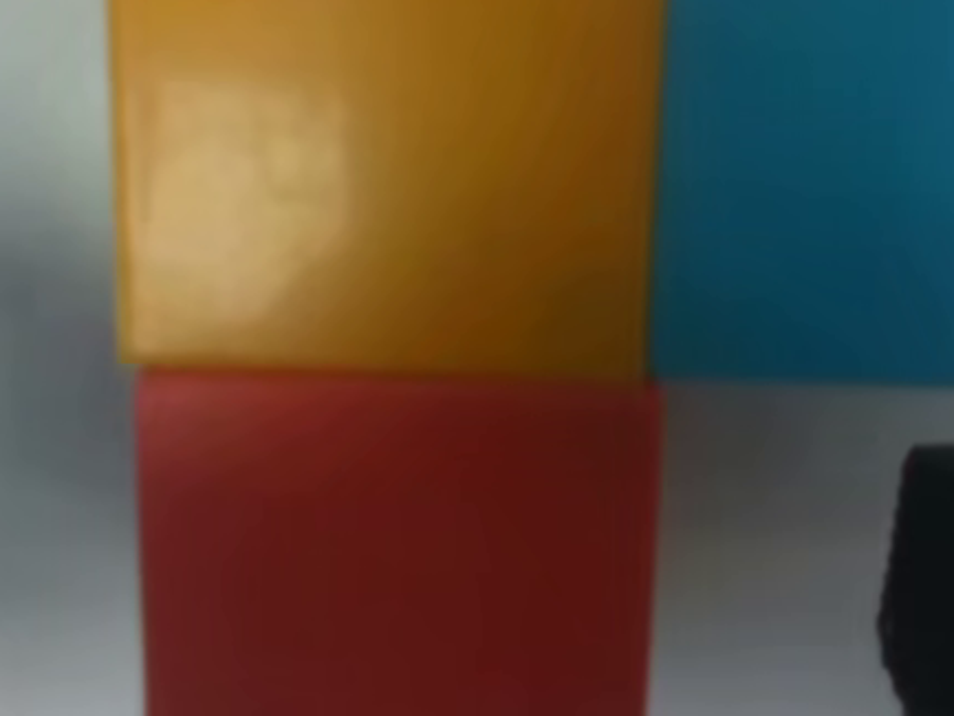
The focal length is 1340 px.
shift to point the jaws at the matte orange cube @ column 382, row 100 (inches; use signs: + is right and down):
0.1, -1.6
